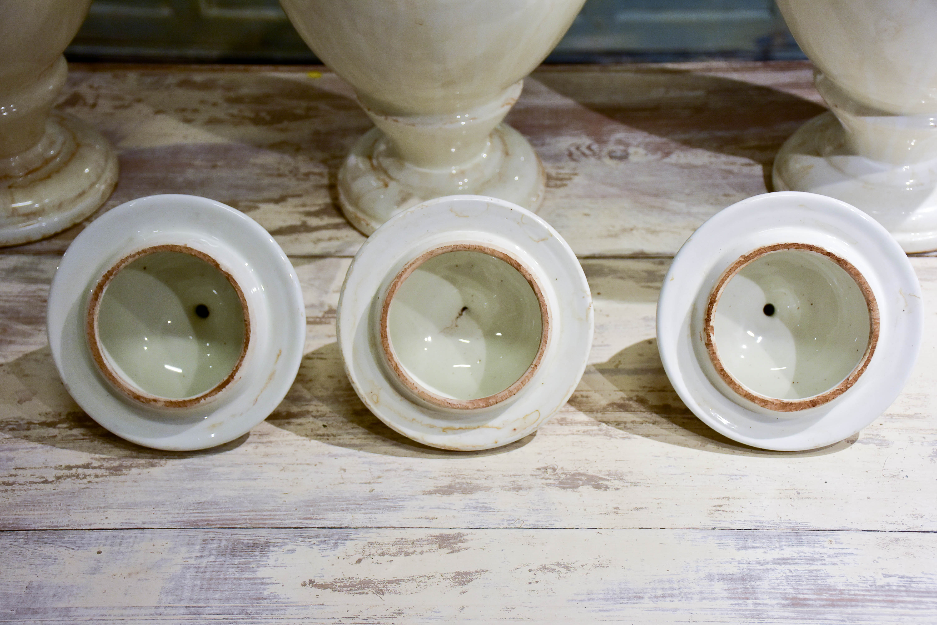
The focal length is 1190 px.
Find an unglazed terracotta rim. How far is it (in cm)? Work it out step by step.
Pixel: (774, 400)
Endpoints: (705, 333), (877, 329)
Apparent span = sqrt((877 - 705)**2 + (333 - 329)**2) = 172 px
Actual span ~ 8.9 cm
Distance = focal length * actual span / apparent span = 1190 * 8.9 / 172 = 61.6 cm
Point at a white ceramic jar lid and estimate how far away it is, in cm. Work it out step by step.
Pixel: (790, 320)
Endpoints: (660, 356), (919, 285)
Apparent span = sqrt((919 - 660)**2 + (356 - 285)**2) = 269 px
Actual span ~ 14.2 cm
Distance = focal length * actual span / apparent span = 1190 * 14.2 / 269 = 62.8 cm
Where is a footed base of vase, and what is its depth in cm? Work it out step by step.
Pixel: (415, 185)
Endpoints: (338, 187), (543, 167)
Apparent span = sqrt((543 - 338)**2 + (187 - 167)**2) = 206 px
Actual span ~ 13.2 cm
Distance = focal length * actual span / apparent span = 1190 * 13.2 / 206 = 76.3 cm
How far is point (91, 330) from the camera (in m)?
0.619
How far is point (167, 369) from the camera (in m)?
0.653
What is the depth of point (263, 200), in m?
0.798
